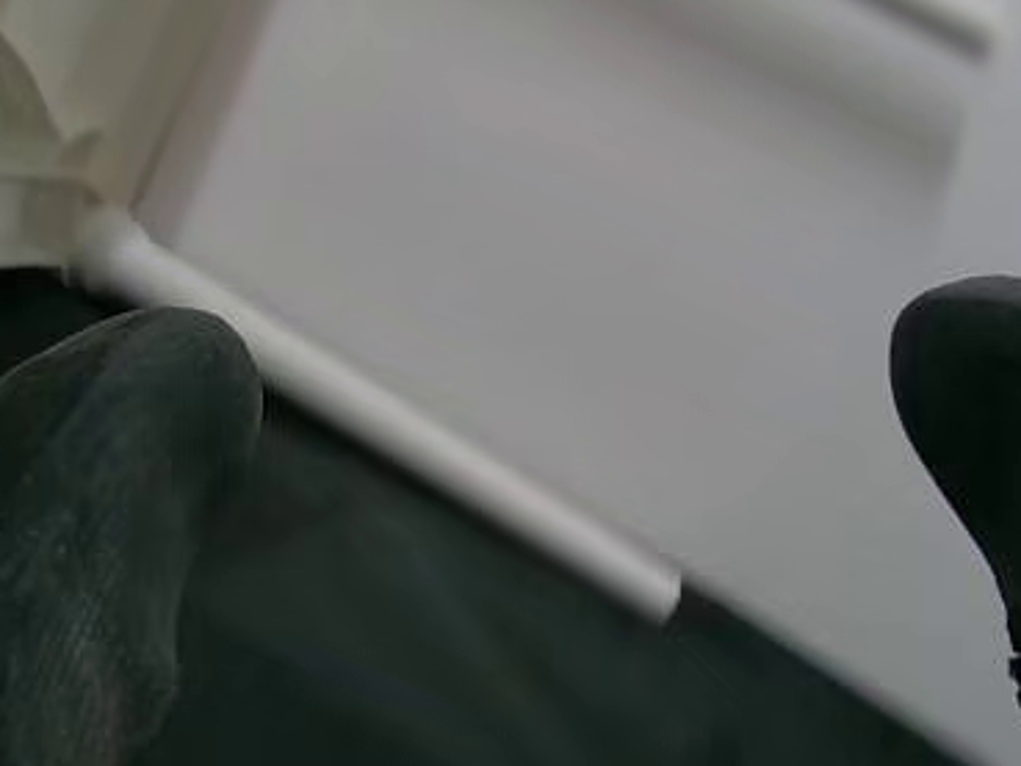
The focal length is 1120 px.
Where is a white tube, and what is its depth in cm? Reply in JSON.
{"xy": [123, 264], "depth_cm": 62.4}
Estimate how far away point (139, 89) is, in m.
0.57
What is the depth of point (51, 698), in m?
0.06
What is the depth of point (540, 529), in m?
0.61
